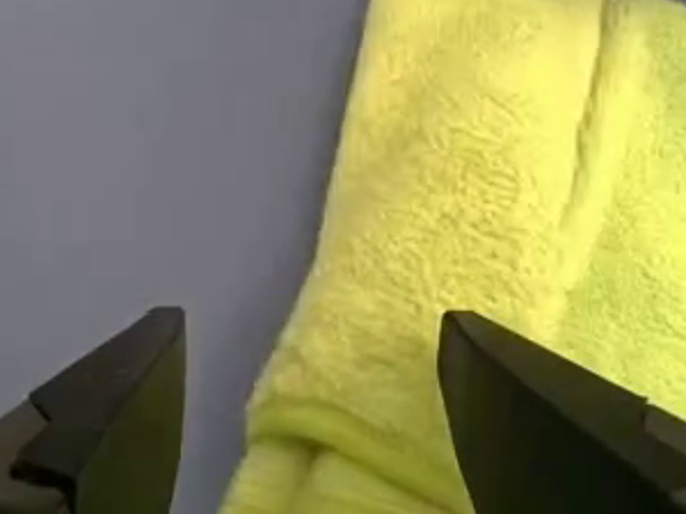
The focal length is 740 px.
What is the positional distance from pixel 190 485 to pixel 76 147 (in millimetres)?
91

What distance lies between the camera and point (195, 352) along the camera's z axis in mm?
176

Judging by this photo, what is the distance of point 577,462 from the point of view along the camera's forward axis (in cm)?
7.4

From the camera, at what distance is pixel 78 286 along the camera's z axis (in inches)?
6.84

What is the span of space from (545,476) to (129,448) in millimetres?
42

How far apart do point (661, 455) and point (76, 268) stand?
142mm

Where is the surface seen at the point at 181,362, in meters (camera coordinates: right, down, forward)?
(-0.022, 0.014, 0.100)

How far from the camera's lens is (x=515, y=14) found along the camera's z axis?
0.619 feet

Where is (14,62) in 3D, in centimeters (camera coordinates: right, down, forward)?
(-9.1, -5.4, 19.3)

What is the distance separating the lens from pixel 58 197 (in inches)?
7.14

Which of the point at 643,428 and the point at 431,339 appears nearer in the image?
the point at 643,428

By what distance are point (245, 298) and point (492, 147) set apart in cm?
6.9

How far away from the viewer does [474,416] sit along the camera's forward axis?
0.096m

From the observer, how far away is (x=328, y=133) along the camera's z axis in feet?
0.686

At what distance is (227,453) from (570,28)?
13.5cm

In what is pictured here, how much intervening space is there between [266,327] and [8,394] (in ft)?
0.205

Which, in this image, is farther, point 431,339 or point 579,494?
point 431,339

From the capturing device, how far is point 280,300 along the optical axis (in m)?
0.188

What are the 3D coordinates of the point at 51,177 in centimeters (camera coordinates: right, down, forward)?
(-7.6, -2.1, 18.3)

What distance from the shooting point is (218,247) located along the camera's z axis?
0.188 m
